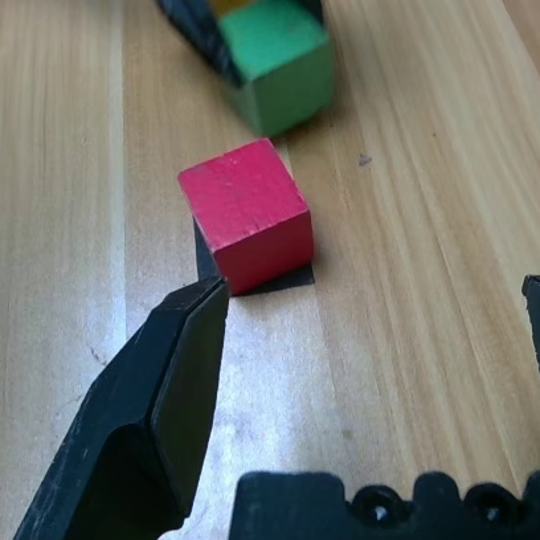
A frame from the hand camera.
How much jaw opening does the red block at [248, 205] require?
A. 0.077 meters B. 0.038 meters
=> B.
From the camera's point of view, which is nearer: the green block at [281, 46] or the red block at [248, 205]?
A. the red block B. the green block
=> A.
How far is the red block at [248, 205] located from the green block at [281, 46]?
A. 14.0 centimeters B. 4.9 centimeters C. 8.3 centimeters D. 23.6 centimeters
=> C.
